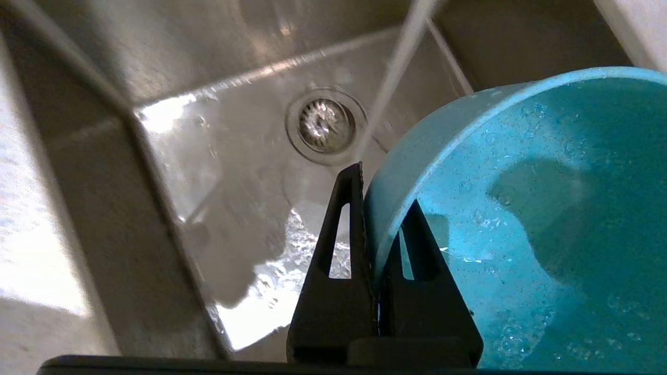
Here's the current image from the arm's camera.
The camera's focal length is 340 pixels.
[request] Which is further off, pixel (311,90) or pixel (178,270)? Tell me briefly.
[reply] Probably pixel (311,90).
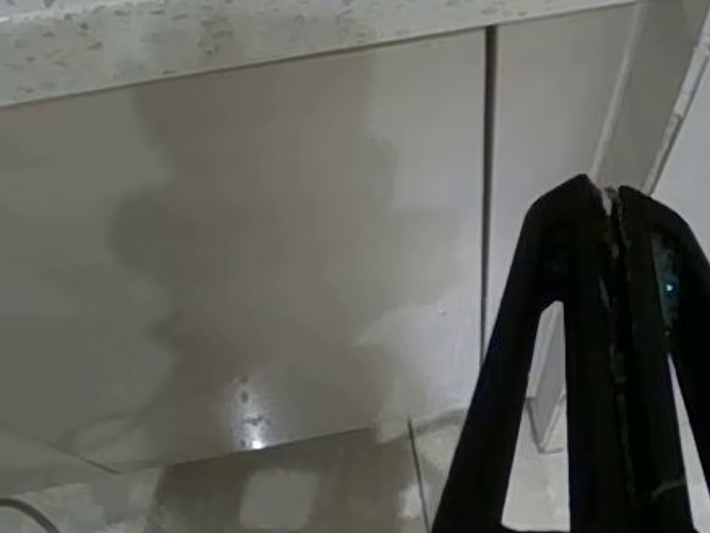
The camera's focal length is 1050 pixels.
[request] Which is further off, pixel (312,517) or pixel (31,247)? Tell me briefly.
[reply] Probably pixel (312,517).
